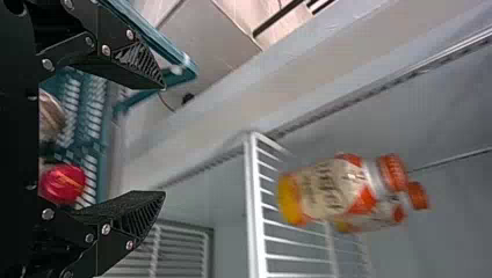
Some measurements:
**Question:** What's the physical length of the bottle at 333,190?
**Answer:** 12.8 cm

**Question:** how wide the bottle at 333,190 is?
**Answer:** 6.0 cm

**Question:** Estimate depth: the bottle at 333,190.
**Answer:** 24.8 cm

